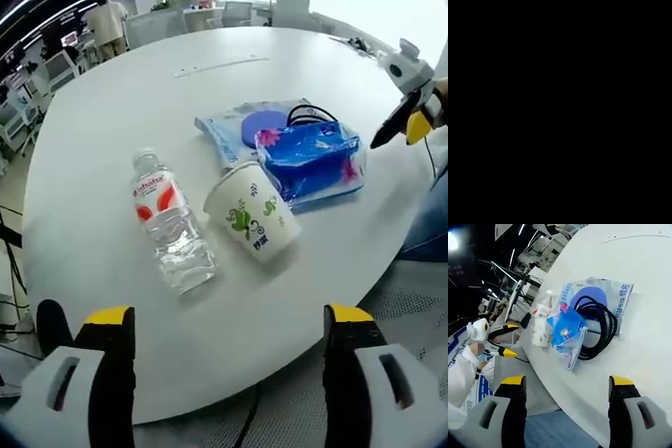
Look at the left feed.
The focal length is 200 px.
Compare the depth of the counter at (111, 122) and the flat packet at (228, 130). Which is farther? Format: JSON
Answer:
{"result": "counter"}
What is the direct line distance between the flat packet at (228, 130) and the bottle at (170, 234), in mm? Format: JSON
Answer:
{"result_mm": 184}
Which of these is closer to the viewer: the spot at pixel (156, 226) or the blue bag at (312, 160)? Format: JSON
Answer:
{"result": "spot at pixel (156, 226)"}
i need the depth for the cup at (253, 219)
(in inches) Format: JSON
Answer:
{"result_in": 6.6}
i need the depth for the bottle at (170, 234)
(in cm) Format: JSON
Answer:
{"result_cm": 17.5}
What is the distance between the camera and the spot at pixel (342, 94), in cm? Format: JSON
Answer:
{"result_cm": 35.8}
